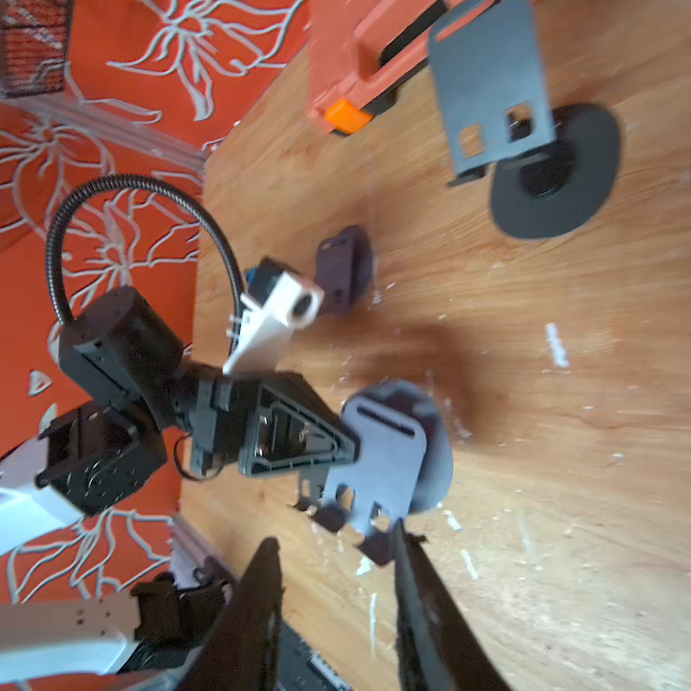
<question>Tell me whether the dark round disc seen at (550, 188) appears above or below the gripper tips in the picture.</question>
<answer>above</answer>
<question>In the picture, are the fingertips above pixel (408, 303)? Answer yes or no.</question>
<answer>no</answer>
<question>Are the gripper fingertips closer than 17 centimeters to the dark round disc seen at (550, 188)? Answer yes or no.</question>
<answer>no</answer>
